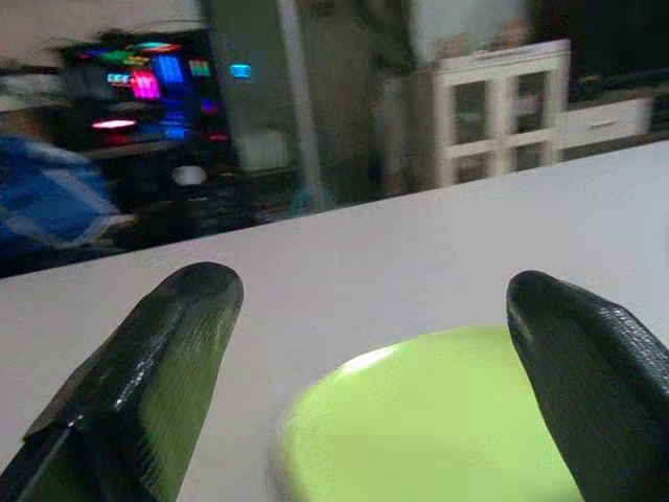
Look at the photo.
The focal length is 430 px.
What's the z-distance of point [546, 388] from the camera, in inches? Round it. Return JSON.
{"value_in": 3}

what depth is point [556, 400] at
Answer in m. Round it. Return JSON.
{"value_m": 0.08}

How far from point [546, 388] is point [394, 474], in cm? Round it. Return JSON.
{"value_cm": 17}

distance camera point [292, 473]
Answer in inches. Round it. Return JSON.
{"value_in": 9}

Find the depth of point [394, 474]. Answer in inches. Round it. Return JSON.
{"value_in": 9}

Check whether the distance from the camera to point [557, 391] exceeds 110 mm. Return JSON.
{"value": false}

